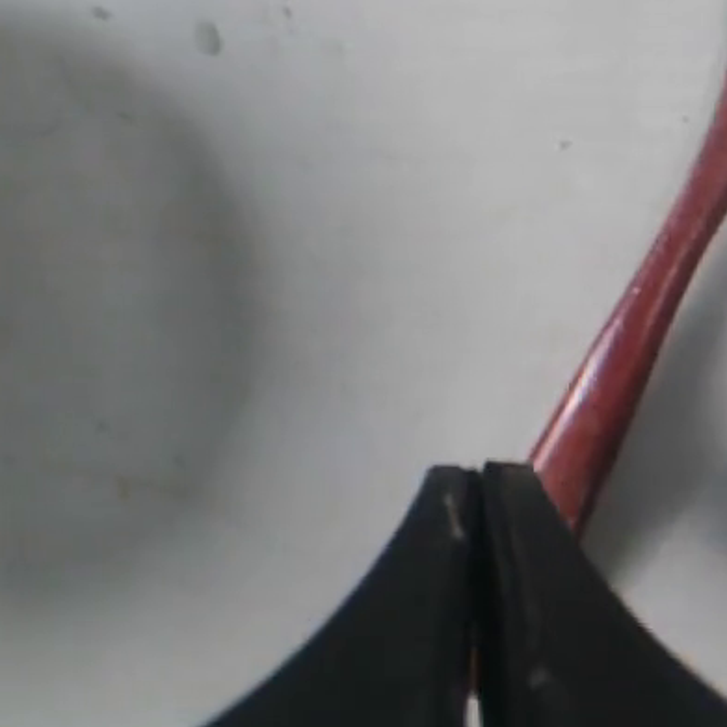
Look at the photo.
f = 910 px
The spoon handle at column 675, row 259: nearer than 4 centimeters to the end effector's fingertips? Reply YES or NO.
NO
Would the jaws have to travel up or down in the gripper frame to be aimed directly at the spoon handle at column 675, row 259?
up
